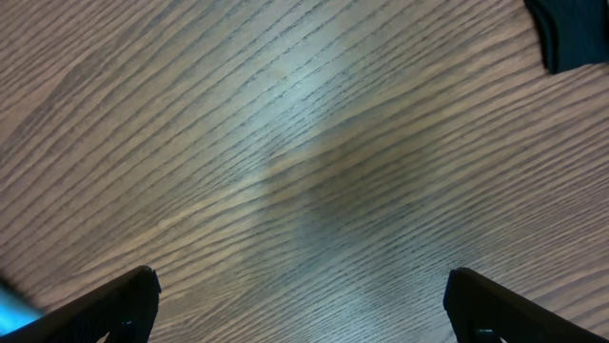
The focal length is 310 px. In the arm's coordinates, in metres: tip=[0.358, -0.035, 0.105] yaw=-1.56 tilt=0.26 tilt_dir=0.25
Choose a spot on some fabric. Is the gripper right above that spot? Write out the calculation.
Fabric: pixel (572, 20)
Going straight down, the gripper lands at: (313, 193)
Error right in the picture ≈ 0.142 m
Error up in the picture ≈ 0.104 m
Picture right, in the arm's axes = (cos(yaw), sin(yaw)) = (cos(-1.56), sin(-1.56)) = (0.011, -1.000)
Picture up, in the arm's axes = (-sin(yaw), cos(yaw)) = (1.000, 0.011)
Move = error right × picture right + error up × picture up = 0.142 × (0.011, -1.000) + 0.104 × (1.000, 0.011) = (0.106, -0.141) m
Target = tip + move = (0.358, -0.035) + (0.106, -0.141) = (0.464, -0.176) m
Distance to move = √(0.106² + (-0.141)²) = 0.176 m
Lined up (within 0.02 m)? 0.176 ≥ 0.02, so no
